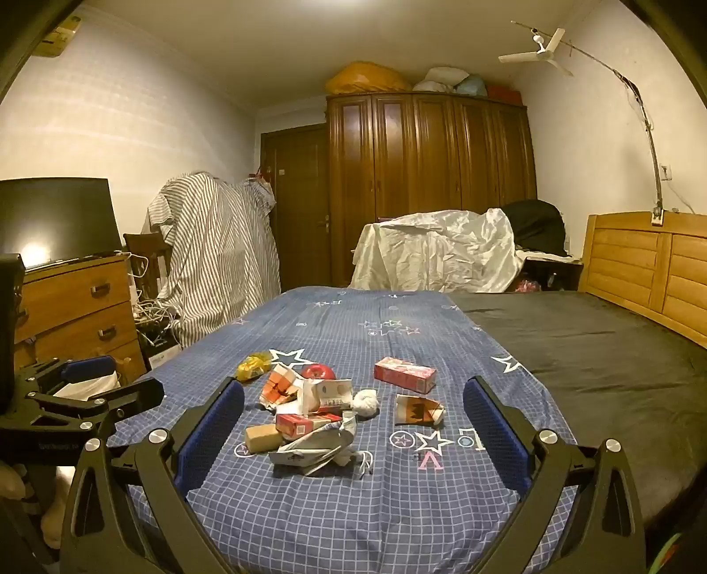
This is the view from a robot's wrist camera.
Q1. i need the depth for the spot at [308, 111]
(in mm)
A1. It's 2472 millimetres away.

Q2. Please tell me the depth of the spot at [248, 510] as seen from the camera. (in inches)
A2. About 9.1 inches from the camera.

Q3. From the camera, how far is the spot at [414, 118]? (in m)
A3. Roughly 1.946 metres from the viewpoint.

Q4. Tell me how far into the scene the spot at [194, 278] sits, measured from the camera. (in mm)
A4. It's roughly 1398 millimetres from the lens.

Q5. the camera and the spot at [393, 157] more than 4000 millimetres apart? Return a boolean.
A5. False

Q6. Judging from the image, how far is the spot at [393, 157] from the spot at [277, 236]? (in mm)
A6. About 1488 millimetres apart.

